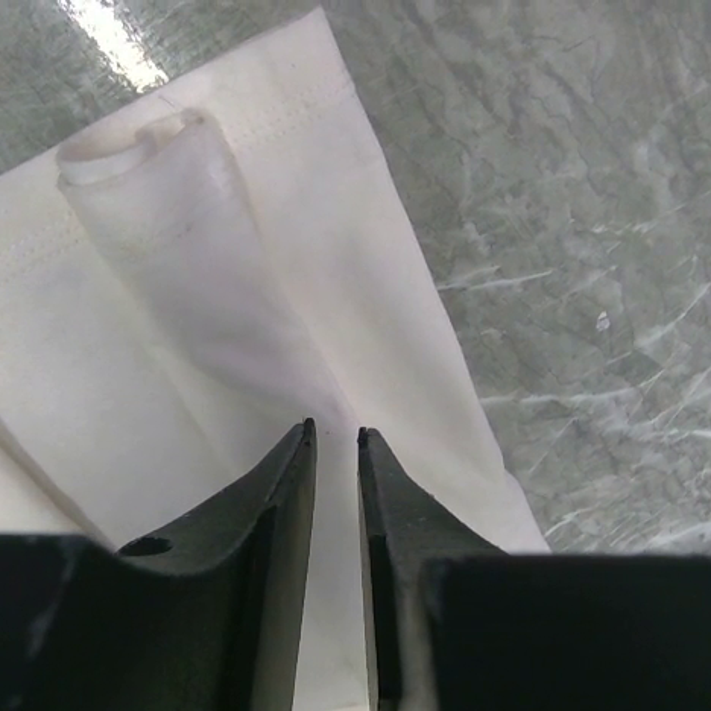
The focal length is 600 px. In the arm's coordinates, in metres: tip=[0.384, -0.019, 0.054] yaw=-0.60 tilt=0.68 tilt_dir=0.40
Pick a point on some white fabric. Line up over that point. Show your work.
White fabric: at (218, 284)
Where the gripper would land: (298, 396)
Offset right in the picture ~ -0.020 m
Offset up in the picture ~ 0.033 m
Picture right, in the arm's axes = (cos(yaw), sin(yaw)) = (cos(-0.60), sin(-0.60)) = (0.825, -0.565)
Picture up, in the arm's axes = (-sin(yaw), cos(yaw)) = (0.565, 0.825)
Move = offset right * picture right + offset up * picture up = -0.020 * (0.825, -0.565) + 0.033 * (0.565, 0.825) = (0.002, 0.039) m
Goal = tip + move = (0.384, -0.019) + (0.002, 0.039) = (0.386, 0.020) m
Length of the move = sqrt(0.002**2 + 0.039**2) = 0.039 m
Lined up already (within 0.02 m)? 0.039 >= 0.02, so no
